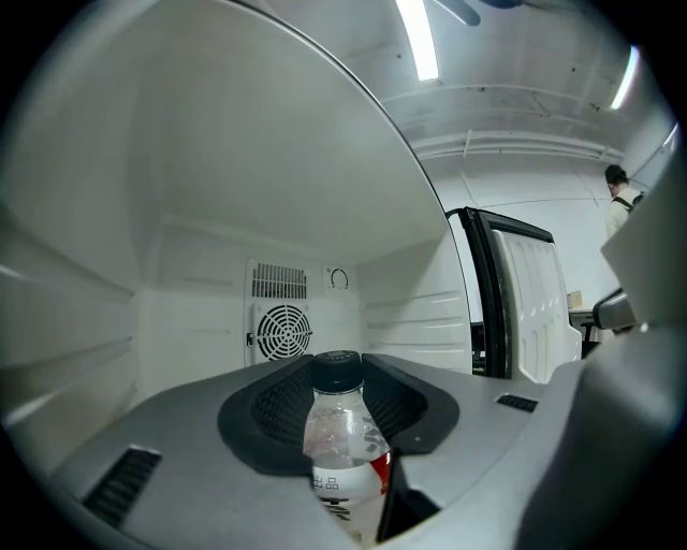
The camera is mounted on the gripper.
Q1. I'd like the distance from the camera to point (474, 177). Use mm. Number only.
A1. 1691

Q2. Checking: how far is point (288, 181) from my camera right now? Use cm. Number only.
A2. 12.4

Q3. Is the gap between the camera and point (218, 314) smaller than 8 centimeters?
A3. Nope.

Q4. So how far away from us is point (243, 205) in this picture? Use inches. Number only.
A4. 5.5

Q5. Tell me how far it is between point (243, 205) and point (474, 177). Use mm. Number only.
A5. 2808

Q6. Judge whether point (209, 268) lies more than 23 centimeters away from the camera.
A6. Nope.

